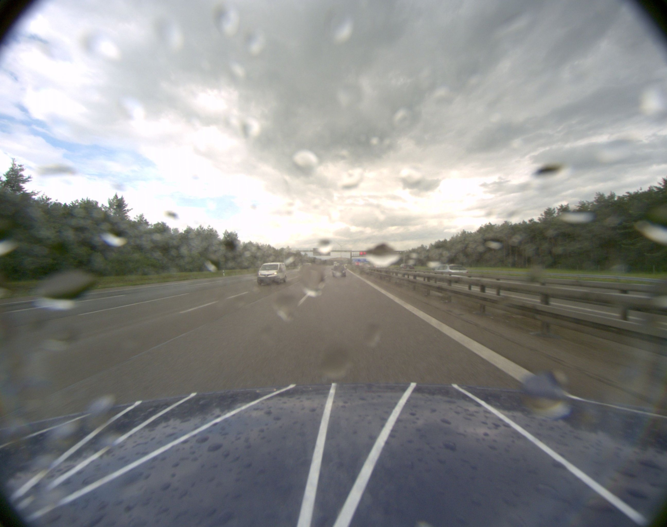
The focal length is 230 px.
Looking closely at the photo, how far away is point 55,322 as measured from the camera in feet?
25.5

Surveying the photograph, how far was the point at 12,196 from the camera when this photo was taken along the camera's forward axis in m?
21.4

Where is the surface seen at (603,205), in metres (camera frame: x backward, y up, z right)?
(-42.91, 11.15, 49.29)

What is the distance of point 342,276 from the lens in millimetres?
29850

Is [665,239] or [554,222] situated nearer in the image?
[665,239]

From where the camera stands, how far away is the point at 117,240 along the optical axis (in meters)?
32.3

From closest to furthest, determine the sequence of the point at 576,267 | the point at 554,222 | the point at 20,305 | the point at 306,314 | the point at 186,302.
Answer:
the point at 306,314, the point at 186,302, the point at 20,305, the point at 576,267, the point at 554,222

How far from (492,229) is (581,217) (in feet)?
110

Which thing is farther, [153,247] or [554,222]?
[554,222]

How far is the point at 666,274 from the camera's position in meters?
27.9

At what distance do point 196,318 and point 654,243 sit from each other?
191 feet

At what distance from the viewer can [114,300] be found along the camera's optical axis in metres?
12.6

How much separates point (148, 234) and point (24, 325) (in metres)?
44.7

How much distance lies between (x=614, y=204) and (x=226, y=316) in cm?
6592

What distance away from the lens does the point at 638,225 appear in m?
34.9

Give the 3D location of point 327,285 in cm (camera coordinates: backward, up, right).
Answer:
(-1768, -148, -53)

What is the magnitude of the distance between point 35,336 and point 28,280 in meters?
26.1

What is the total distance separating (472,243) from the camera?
257 ft

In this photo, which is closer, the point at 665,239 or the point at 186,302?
the point at 186,302

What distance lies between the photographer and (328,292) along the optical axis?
13.5 m

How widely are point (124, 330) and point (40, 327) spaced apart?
3.22 meters

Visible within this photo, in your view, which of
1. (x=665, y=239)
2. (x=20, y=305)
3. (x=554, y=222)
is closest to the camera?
(x=20, y=305)

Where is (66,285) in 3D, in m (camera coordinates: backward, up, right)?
(-21.50, -1.78, -24.65)
